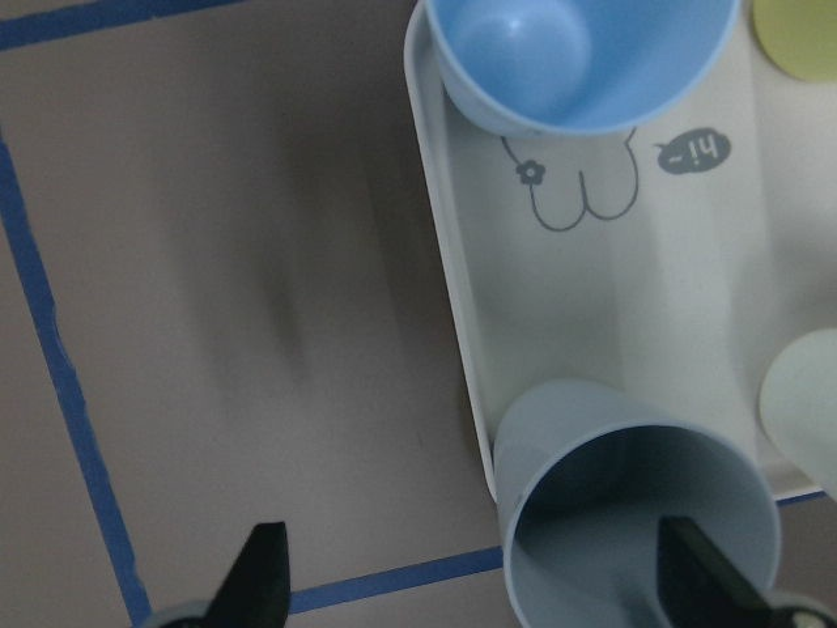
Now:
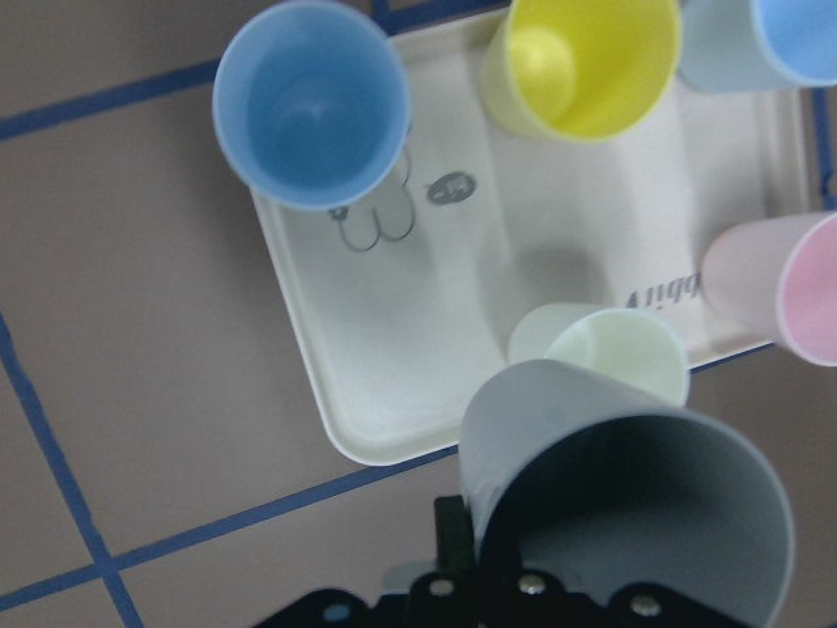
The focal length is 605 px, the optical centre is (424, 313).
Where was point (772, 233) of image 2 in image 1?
out of view
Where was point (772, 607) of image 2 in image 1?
on the gripper
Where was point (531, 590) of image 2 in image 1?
on the gripper
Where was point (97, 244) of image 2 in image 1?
out of view
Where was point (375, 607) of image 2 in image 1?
on the gripper
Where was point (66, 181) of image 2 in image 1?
out of view
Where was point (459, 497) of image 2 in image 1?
on the gripper
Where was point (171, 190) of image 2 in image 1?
out of view
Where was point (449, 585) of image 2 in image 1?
on the gripper
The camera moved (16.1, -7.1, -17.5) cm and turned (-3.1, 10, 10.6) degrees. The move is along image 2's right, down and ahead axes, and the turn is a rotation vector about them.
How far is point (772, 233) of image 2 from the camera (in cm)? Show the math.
Same point in image 1: out of view, so can't triangulate
Depth ≈ 32.9 cm
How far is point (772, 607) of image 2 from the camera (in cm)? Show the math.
Same point in image 1: it moves with the camera, so can't triangulate
Depth ≈ 14.9 cm
